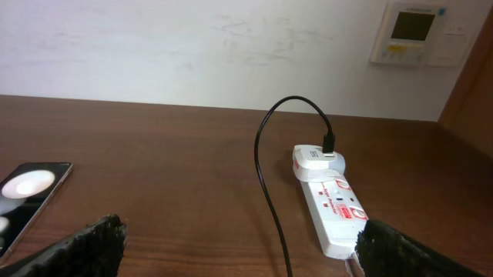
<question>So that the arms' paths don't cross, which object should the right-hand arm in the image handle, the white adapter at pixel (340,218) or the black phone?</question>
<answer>The white adapter.</answer>
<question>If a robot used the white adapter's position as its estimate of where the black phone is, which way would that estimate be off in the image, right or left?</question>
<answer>Right.</answer>
